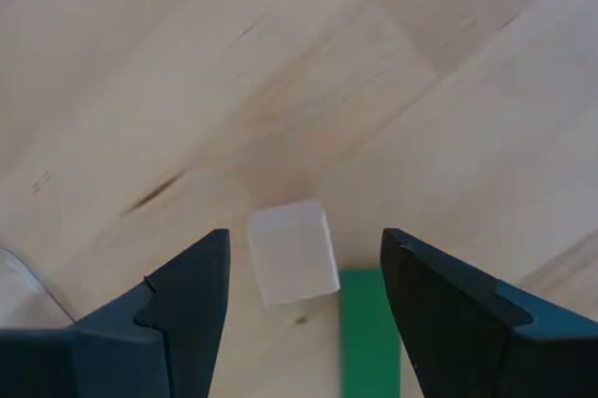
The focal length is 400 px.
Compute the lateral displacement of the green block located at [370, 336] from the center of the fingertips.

Something like 4.0 centimeters right.

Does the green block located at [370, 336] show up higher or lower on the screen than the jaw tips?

The green block located at [370, 336] is lower in the photo.

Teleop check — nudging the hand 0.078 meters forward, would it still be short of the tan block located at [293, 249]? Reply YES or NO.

NO

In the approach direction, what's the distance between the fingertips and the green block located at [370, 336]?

Around 5.6 centimeters to go.

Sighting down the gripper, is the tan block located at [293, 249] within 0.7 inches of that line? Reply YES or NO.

NO

